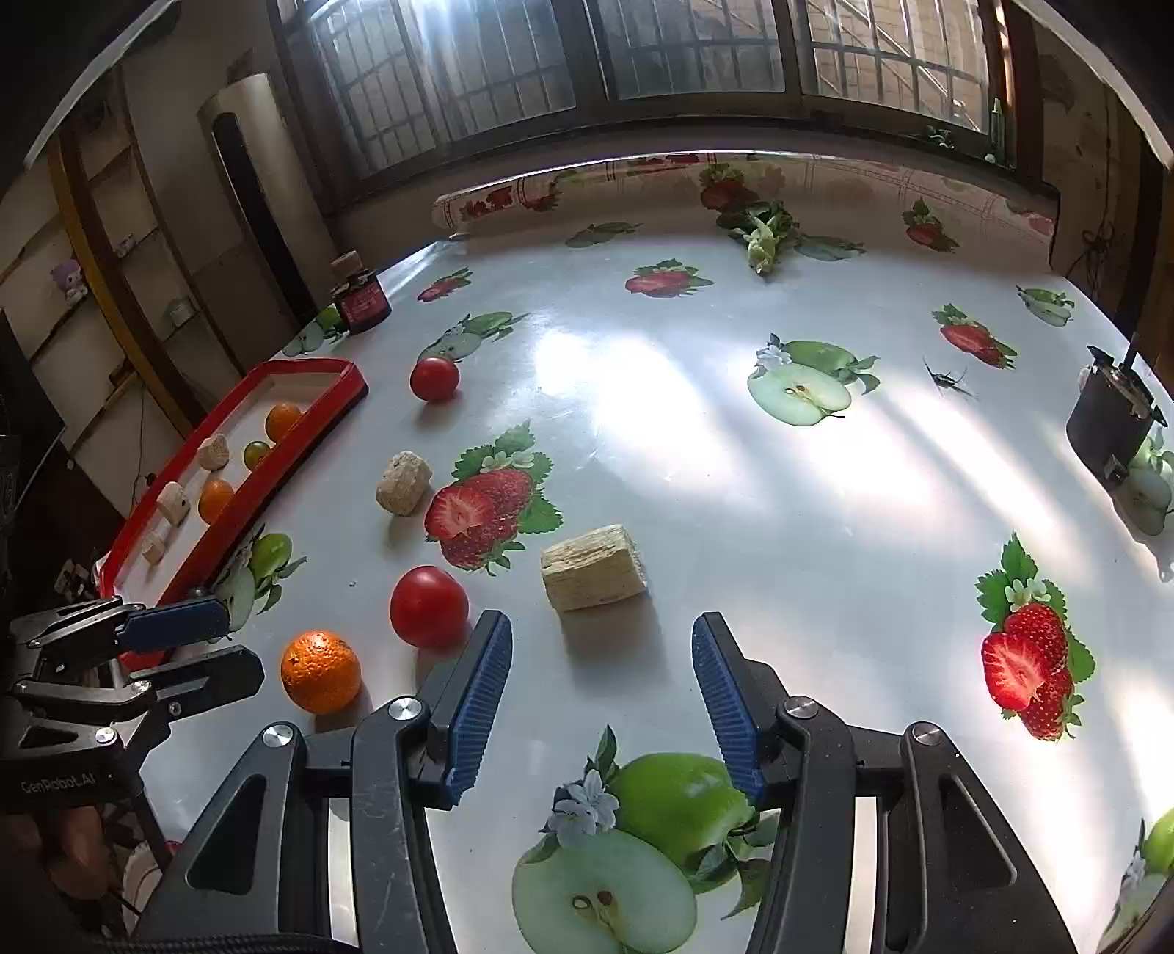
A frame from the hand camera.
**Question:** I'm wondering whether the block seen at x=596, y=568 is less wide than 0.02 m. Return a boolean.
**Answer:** False

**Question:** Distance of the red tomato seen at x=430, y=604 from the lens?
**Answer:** The camera is 0.16 m from the red tomato seen at x=430, y=604.

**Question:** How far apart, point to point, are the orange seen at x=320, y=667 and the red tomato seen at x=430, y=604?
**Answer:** It's about 0.06 m.

